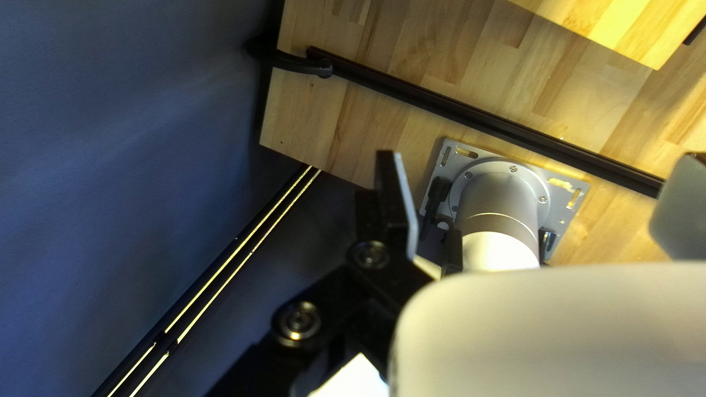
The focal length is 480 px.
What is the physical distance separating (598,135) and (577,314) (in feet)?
1.83

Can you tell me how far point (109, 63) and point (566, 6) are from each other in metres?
0.37

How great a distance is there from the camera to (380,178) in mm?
123

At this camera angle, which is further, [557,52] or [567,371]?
[557,52]

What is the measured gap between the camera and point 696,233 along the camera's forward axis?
0.14m

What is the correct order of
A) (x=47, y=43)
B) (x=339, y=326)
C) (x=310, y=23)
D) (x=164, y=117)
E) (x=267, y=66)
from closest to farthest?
1. (x=339, y=326)
2. (x=47, y=43)
3. (x=164, y=117)
4. (x=310, y=23)
5. (x=267, y=66)

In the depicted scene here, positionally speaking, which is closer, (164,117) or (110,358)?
(164,117)

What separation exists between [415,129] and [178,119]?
0.989 feet

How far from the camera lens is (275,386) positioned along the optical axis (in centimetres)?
8.5

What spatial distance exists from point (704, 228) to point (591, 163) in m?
0.47

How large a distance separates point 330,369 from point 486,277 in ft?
0.14

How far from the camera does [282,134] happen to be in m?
0.69

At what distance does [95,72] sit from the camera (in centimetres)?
37.3

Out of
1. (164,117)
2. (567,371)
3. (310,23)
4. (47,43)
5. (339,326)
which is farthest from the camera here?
(310,23)

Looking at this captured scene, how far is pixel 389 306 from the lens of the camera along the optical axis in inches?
3.58

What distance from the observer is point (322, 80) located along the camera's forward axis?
62.7 cm

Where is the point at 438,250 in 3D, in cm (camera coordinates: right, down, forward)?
(12.4, 7.5, 69.7)

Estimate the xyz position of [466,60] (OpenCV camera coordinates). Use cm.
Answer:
(13.4, -16.5, 55.6)

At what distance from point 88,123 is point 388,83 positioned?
344mm

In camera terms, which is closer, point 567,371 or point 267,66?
point 567,371

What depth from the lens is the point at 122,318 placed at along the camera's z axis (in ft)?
1.89

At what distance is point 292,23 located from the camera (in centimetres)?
59.9

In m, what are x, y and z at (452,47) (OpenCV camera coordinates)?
(0.118, -0.180, 0.554)
